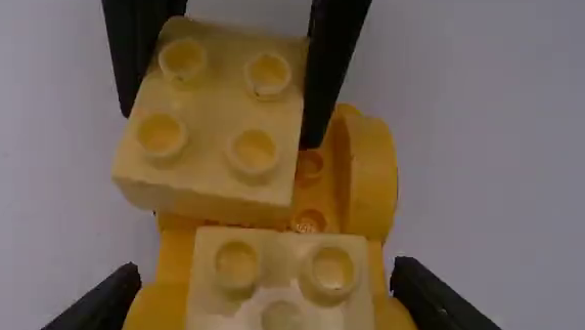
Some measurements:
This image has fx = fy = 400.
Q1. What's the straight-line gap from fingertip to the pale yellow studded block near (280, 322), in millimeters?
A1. 28 mm

